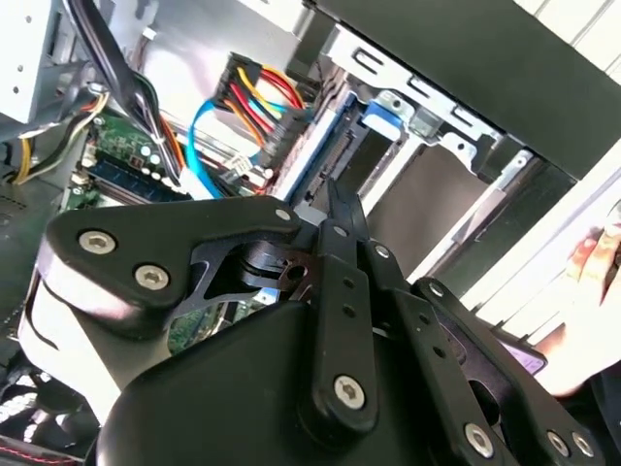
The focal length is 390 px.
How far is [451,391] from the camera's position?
74 mm

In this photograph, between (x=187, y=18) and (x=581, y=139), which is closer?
(x=581, y=139)

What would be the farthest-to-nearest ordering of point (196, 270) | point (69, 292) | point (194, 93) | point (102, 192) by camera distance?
point (102, 192) → point (194, 93) → point (196, 270) → point (69, 292)

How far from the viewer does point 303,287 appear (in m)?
0.100

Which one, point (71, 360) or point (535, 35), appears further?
point (535, 35)

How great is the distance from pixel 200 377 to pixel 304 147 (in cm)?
14.3

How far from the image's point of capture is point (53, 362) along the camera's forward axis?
0.076m

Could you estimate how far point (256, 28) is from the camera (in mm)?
294

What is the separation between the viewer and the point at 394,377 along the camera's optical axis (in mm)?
81

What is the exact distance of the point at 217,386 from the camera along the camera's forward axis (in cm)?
6.1

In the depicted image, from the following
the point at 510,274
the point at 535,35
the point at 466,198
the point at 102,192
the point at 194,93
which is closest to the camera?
the point at 535,35

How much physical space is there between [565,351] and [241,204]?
0.499 m

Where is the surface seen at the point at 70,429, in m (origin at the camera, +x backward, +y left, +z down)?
(-0.329, 0.207, 0.173)

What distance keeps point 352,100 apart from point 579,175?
0.104m

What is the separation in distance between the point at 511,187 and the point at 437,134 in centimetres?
4.1

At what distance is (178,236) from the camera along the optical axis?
0.273ft

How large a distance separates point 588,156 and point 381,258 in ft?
0.353

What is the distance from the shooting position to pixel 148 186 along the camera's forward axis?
329 mm

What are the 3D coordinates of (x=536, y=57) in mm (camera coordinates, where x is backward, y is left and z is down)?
(-141, -84, -64)

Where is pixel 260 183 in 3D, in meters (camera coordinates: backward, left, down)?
(-0.299, 0.038, -0.036)

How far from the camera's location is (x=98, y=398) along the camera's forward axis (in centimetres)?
6.6

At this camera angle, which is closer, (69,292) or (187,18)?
(69,292)

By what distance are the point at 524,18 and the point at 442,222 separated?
0.121 m
